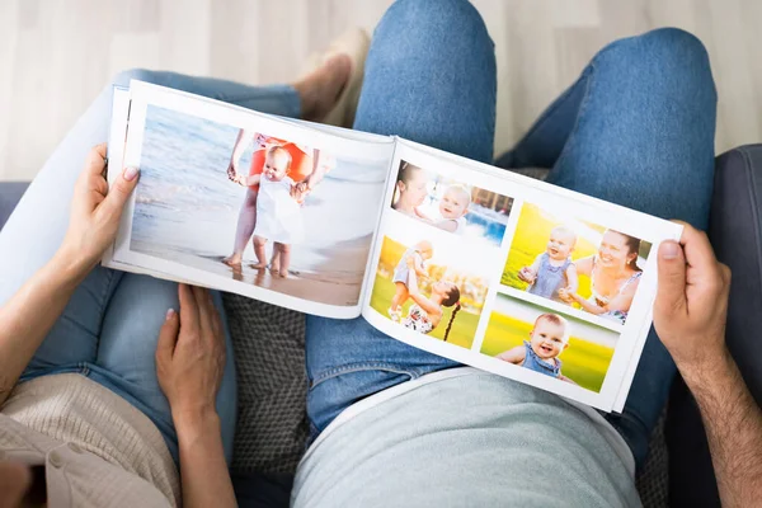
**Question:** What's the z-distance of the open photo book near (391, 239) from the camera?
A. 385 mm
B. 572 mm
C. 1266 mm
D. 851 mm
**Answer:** D

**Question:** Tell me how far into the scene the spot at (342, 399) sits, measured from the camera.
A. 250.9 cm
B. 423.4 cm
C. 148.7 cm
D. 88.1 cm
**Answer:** D

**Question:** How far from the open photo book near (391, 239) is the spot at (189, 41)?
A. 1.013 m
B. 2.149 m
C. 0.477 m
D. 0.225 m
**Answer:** C

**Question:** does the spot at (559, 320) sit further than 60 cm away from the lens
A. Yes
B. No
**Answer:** A

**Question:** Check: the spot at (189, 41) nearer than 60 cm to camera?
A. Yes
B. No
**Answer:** B

